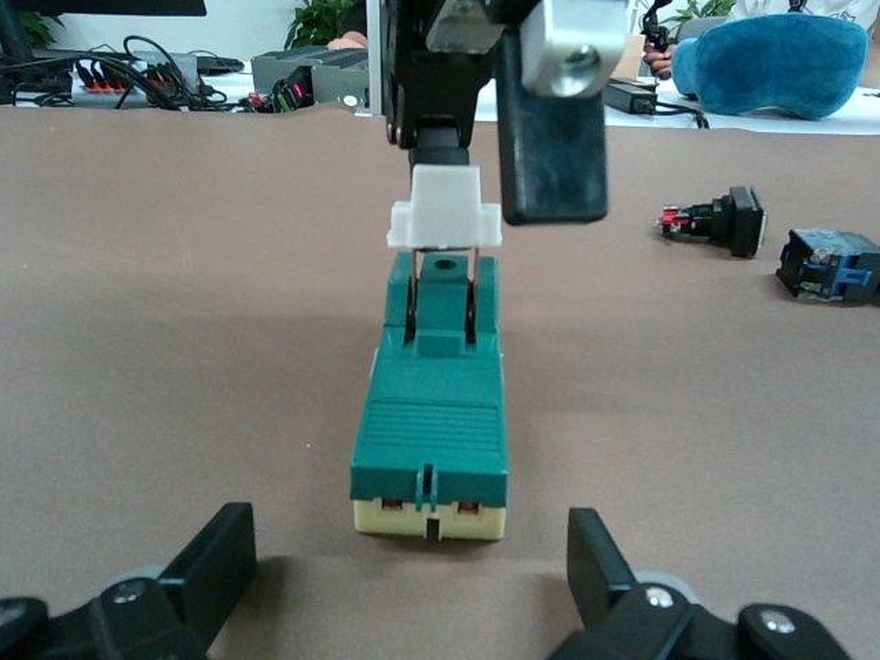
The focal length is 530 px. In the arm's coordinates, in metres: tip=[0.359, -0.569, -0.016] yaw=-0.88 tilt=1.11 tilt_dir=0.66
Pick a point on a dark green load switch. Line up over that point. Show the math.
Dark green load switch: pixel (429, 413)
Where the gripper would land: (410, 537)
Offset right in the picture ≈ 0.005 m
Offset up in the picture ≈ 0.017 m
Picture right, in the arm's axes = (cos(yaw), sin(yaw)) = (cos(-0.88), sin(-0.88)) = (0.637, -0.771)
Picture up, in the arm's axes = (-sin(yaw), cos(yaw)) = (0.771, 0.637)
Move = offset right · picture right + offset up · picture up = 0.005 · (0.637, -0.771) + 0.017 · (0.771, 0.637) = (0.016, 0.007) m
New position = tip + move = (0.359, -0.569) + (0.016, 0.007) = (0.375, -0.562) m
Length of the move = √(0.016² + 0.007²) = 0.017 m
Lined up to begin with (within 0.02 m)? 0.017 < 0.02, so yes
